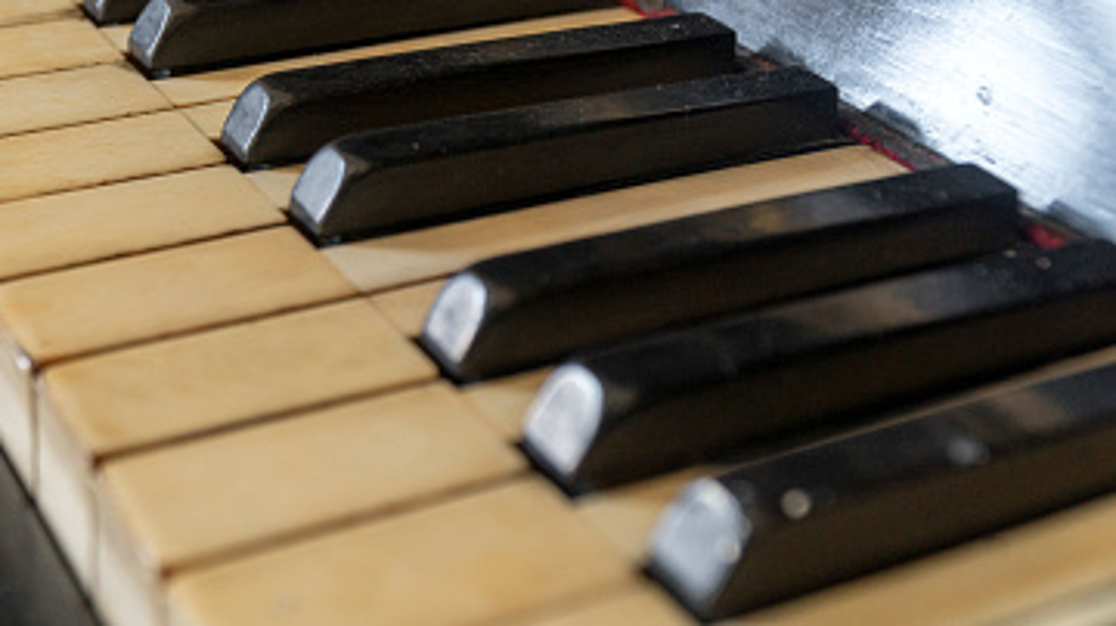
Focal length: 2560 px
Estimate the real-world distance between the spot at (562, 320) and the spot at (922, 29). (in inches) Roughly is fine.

3 inches

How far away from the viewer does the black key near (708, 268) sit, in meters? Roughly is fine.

0.32 meters

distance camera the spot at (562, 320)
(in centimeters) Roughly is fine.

31 centimeters

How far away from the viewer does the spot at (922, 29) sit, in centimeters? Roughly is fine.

36 centimeters

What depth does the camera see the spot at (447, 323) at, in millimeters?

311 millimeters

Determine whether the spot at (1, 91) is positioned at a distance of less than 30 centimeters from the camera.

no

